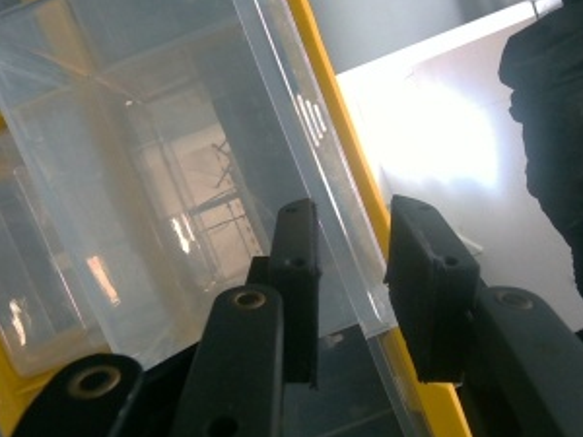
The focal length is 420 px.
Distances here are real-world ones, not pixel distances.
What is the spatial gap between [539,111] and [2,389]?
5.105 ft

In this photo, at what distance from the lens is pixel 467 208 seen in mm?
2257

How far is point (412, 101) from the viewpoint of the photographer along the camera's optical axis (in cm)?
201.5

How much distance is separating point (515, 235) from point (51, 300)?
8.139 feet

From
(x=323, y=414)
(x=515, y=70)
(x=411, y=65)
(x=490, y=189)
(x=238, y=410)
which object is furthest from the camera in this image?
(x=490, y=189)

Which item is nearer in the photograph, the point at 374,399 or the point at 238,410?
the point at 238,410

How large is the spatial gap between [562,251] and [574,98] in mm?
1261

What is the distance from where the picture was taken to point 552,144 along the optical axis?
1.351 m

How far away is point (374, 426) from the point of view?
0.264 meters

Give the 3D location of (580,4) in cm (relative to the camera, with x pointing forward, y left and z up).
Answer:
(125.8, -90.8, 67.3)

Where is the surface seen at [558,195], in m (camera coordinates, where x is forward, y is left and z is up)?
(1.399, -0.923, 0.080)

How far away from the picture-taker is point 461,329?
0.246 ft

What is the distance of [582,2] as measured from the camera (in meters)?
1.258

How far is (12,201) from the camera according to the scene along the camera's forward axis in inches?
8.03

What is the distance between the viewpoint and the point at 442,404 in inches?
7.40

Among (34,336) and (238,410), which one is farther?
(34,336)

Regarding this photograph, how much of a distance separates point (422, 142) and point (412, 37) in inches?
22.89
